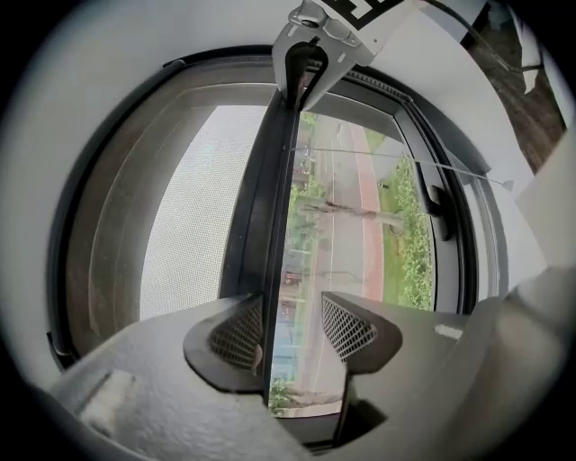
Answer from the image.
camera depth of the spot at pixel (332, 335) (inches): 3.5
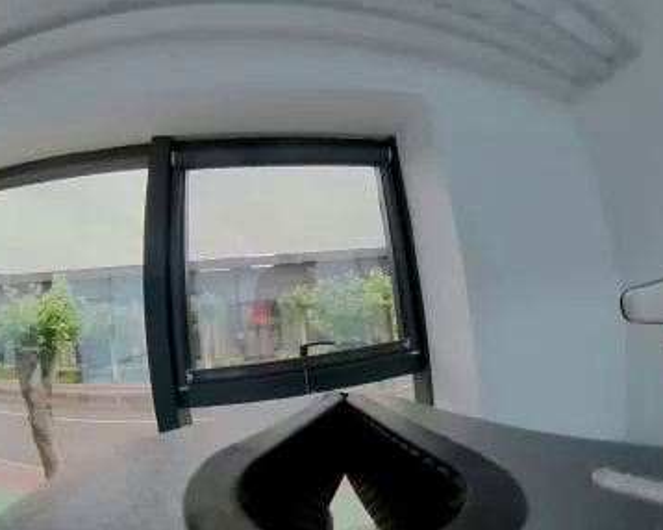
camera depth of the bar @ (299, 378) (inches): 33.8
